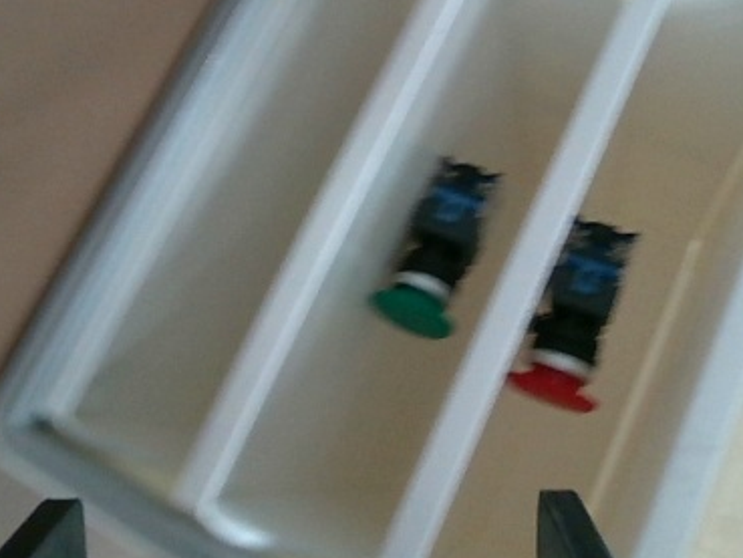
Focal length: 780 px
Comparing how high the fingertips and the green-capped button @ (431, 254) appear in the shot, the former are lower.
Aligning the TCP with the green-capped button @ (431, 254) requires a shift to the right.
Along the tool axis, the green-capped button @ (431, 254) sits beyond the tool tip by 171 millimetres.
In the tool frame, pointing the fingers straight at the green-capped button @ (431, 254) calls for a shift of 38 millimetres right and 32 millimetres up.
